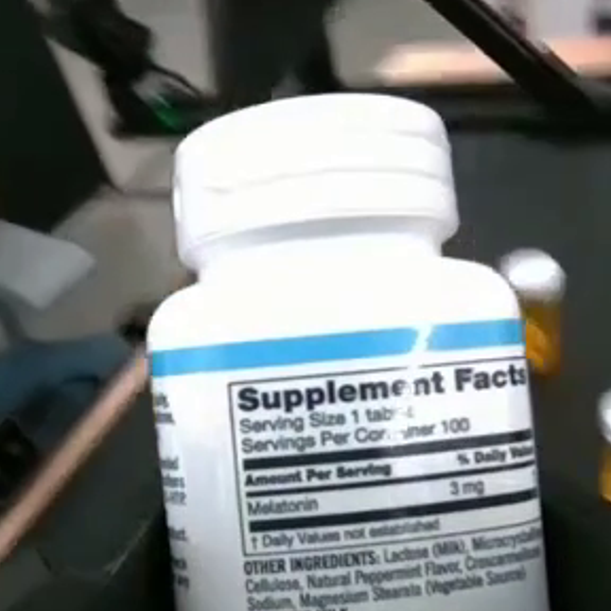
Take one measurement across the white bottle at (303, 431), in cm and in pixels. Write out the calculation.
True size ≈ 4.6 cm
Endpoints: (160, 445), (528, 410)
Apparent size = √((528 − 160)² + (445 − 410)²) = 370 px
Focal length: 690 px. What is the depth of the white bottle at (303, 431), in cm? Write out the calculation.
Depth = focal length × true size ÷ apparent size = 690 × 4.6 ÷ 370 = 8.6 cm
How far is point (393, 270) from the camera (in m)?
0.08
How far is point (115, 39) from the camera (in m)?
0.66
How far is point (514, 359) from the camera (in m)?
0.09
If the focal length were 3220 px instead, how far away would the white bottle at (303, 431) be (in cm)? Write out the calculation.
Depth = focal length × true size ÷ apparent size = 3220 × 4.6 ÷ 370 = 40.0 cm
